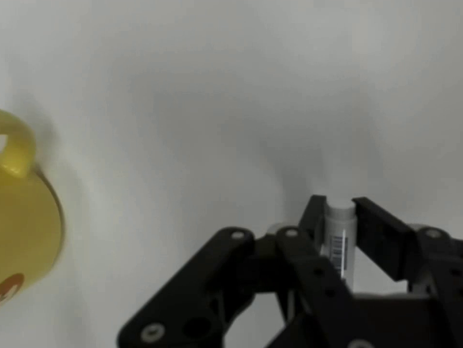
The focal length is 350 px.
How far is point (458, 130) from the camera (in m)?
0.190
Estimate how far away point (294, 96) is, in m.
0.193
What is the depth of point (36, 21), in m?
0.196
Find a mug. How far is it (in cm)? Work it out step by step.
Location: (14, 226)
Edge pixels: (13, 115), (13, 296)
Apparent span = 296 − 115 = 181 px
Real span ≈ 9.3 cm
Depth = focal length × real span / apparent span = 350 × 9.3 / 181 = 18.0 cm
